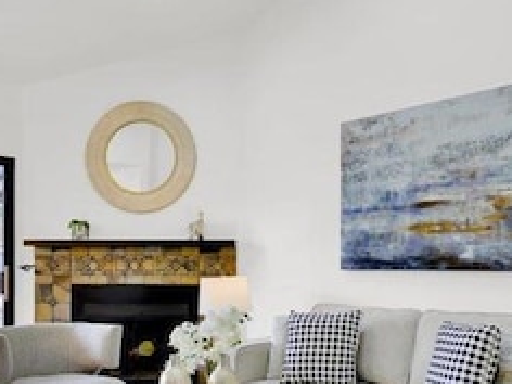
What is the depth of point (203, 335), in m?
2.561
